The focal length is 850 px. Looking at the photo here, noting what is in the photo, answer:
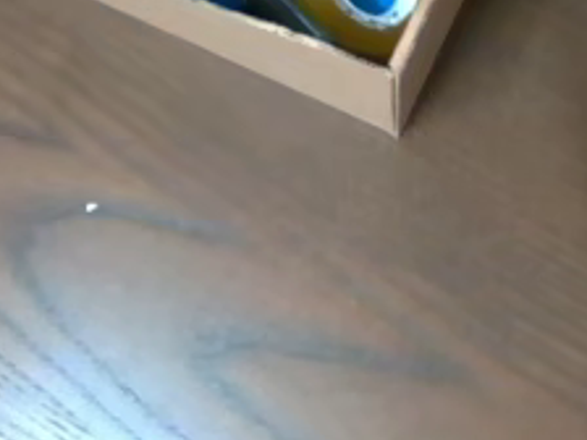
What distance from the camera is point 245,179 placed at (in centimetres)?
36.5

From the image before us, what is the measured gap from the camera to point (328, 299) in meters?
0.356

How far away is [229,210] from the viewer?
1.195 ft

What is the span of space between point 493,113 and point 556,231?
56 millimetres

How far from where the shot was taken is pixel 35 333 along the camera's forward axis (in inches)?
14.54

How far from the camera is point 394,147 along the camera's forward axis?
358 mm

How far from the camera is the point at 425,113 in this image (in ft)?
1.175

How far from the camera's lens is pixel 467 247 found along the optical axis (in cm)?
35.1

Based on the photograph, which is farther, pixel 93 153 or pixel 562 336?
pixel 93 153

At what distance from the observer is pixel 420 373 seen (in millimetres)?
348

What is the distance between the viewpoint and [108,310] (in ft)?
1.202

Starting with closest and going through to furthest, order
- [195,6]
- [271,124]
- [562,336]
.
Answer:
[195,6] → [562,336] → [271,124]

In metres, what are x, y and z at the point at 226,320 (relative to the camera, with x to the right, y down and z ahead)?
(-0.027, 0.042, 0.360)

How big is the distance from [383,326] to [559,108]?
0.385 feet

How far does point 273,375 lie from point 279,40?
146mm

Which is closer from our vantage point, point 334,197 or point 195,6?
point 195,6

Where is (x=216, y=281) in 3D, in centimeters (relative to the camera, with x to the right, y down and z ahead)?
(-3.2, 2.6, 36.2)

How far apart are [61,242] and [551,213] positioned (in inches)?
8.19

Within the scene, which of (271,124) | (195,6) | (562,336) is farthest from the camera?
(271,124)

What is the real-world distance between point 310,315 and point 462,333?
63 millimetres

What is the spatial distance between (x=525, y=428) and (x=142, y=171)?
0.630 feet

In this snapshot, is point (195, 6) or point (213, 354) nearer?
point (195, 6)

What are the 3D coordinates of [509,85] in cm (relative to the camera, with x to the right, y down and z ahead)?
(9.2, -5.7, 35.5)
